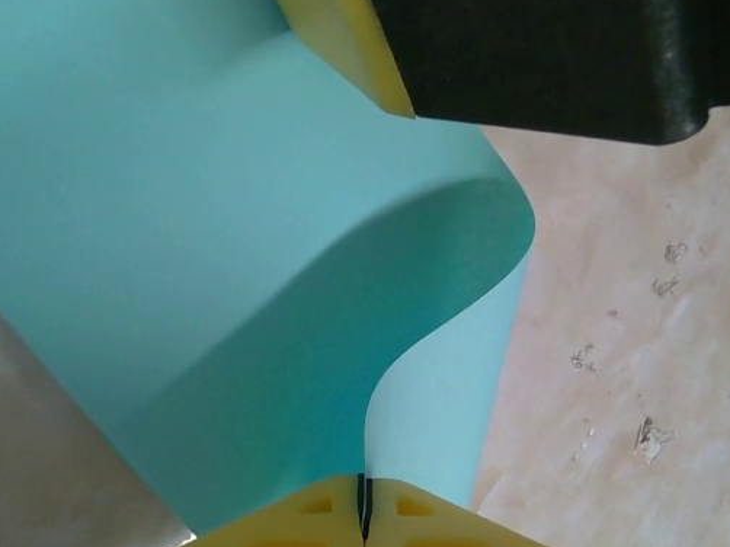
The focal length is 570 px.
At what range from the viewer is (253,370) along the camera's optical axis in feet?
0.353

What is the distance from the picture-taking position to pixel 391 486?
0.278 feet

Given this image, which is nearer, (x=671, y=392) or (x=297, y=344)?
(x=297, y=344)

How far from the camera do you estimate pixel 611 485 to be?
16.2 cm

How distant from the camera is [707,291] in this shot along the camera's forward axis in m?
0.179

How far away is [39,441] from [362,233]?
6.9 centimetres

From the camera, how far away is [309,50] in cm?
11.1

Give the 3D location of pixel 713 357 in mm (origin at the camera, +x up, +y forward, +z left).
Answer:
(-27, 183, -113)

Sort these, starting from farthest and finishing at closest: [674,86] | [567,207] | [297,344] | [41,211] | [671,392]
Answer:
[671,392] > [567,207] > [297,344] > [41,211] > [674,86]

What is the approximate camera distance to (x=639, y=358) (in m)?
0.165

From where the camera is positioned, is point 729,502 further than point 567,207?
Yes

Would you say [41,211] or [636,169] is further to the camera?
[636,169]

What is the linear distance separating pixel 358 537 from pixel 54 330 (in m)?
0.059

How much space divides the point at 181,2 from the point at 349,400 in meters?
0.080

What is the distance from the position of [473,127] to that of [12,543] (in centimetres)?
11.8

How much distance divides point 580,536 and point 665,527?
39 millimetres

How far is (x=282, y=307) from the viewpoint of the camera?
110 mm

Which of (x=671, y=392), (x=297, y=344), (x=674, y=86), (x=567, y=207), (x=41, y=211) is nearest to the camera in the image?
(x=674, y=86)

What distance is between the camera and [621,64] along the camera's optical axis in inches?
2.49

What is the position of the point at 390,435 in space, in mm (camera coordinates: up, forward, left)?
(-28, 97, -4)

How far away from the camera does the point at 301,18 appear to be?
0.316 feet

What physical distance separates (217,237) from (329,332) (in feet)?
0.096

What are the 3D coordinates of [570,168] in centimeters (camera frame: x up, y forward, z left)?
(2.7, 14.7, -5.2)
